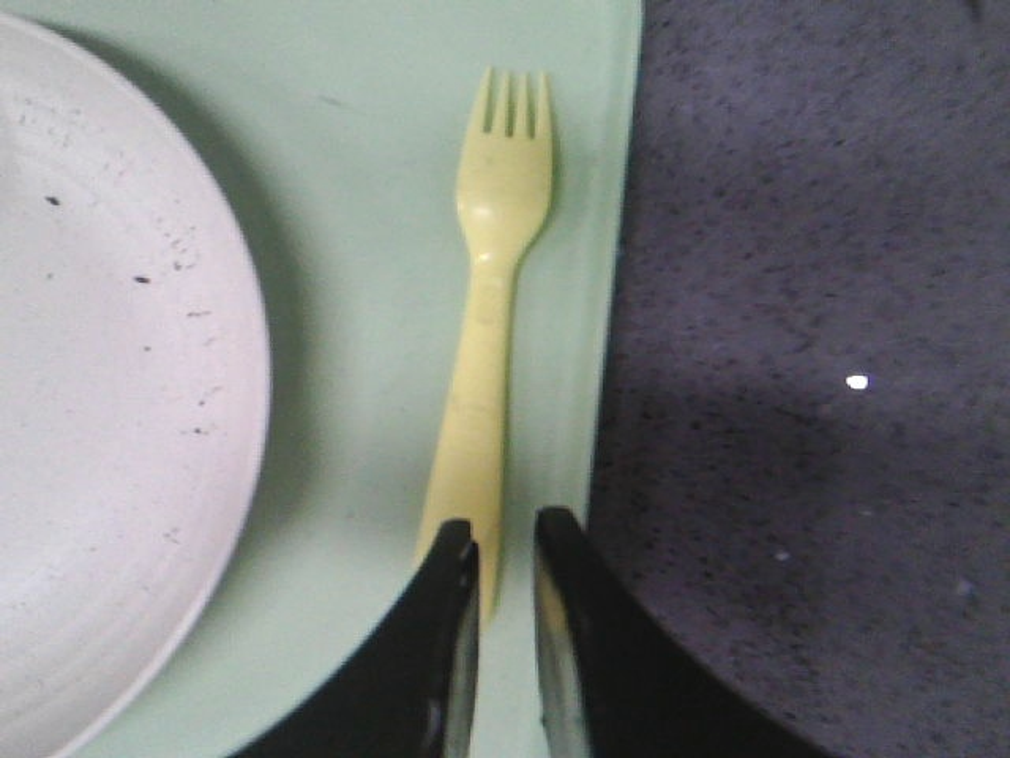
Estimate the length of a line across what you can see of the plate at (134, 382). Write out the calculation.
Physical span ≈ 14.1 cm
Edge pixels: (134, 89), (134, 695)
Apparent span = 695 - 89 = 606 px
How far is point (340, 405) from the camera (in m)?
0.21
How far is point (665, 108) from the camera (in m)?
0.23
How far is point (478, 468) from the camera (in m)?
0.21
